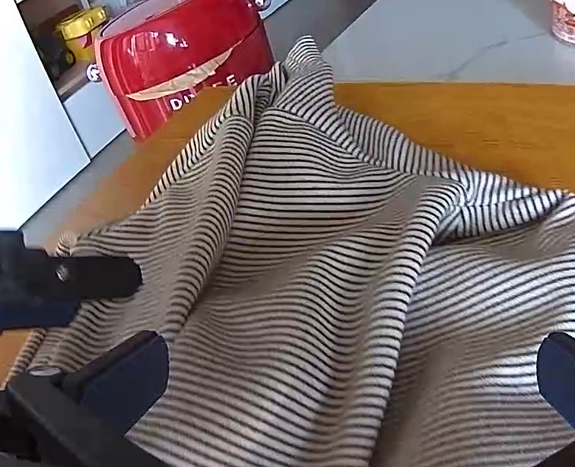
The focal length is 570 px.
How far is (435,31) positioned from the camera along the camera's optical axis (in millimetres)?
785

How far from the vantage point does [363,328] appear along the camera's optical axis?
22.3 cm

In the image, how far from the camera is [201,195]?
0.28m

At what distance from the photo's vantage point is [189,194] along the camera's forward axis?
1.041 ft

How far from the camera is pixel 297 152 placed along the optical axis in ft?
1.02

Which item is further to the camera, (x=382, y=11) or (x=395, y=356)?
(x=382, y=11)

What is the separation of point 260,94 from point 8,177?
145.5cm

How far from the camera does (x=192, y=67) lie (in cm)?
74.3

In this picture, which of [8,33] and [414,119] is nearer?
[414,119]

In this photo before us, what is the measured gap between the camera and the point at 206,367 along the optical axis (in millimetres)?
208

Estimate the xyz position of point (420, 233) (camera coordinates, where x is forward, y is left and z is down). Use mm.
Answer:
(244, -58, 0)

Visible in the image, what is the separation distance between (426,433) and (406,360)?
40 millimetres

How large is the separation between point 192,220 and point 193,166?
6.4 cm

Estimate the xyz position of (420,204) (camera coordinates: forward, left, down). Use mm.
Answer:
(256, -61, -13)

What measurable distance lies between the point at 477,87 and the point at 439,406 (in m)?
0.28

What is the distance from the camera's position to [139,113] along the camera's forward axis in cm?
79.4

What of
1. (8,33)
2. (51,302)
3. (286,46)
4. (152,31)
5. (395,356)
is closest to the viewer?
(51,302)

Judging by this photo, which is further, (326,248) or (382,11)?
(382,11)

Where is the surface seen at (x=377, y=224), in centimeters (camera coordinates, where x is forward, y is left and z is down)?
(27.1, -4.3, -0.4)

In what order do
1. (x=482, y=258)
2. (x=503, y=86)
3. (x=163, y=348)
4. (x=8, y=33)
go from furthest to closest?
(x=8, y=33) > (x=503, y=86) > (x=482, y=258) > (x=163, y=348)

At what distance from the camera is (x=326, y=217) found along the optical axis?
292 millimetres

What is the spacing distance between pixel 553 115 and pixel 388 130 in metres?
0.12

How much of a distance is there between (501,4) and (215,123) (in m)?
0.67
